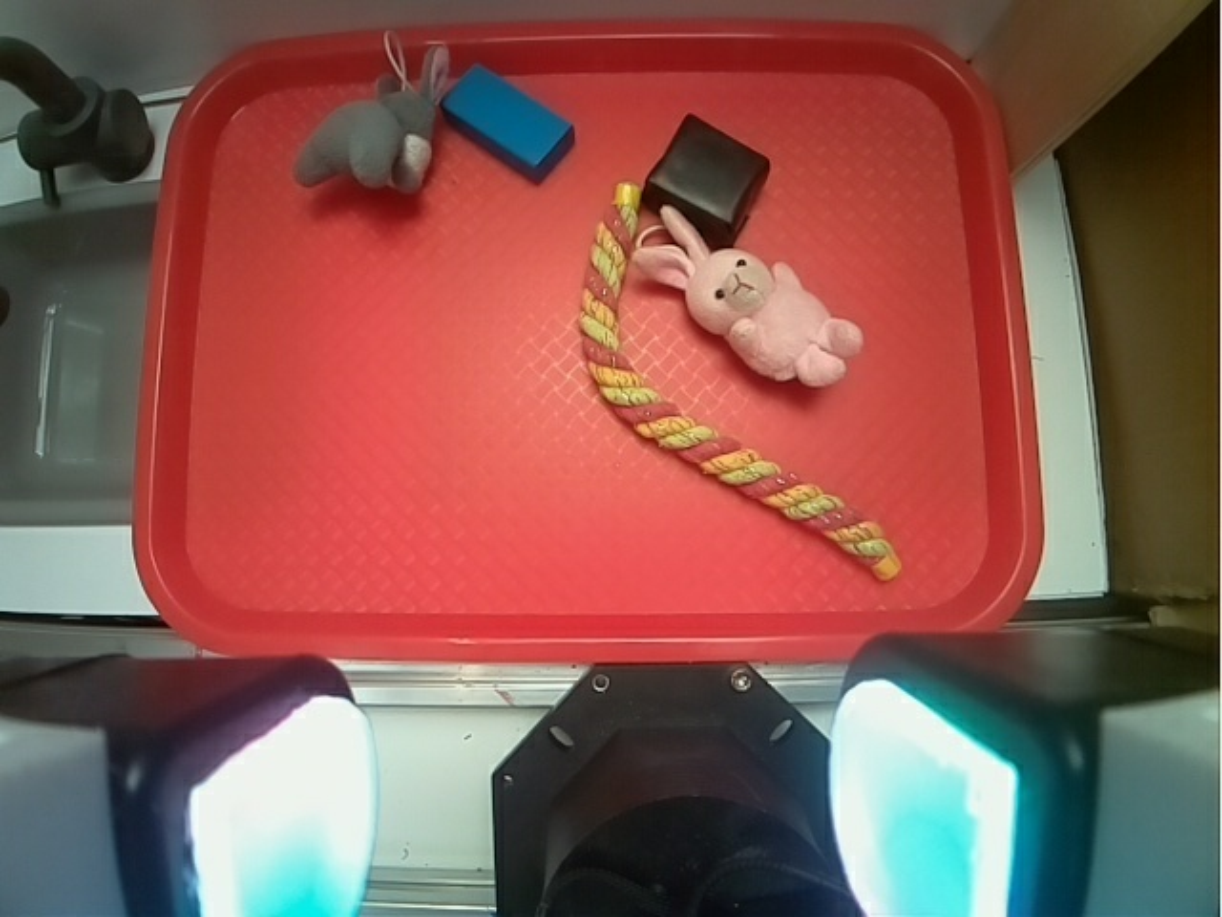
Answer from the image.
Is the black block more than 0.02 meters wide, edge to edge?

Yes

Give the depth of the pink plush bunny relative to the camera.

0.265 meters

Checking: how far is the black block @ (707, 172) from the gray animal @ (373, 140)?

0.146 meters

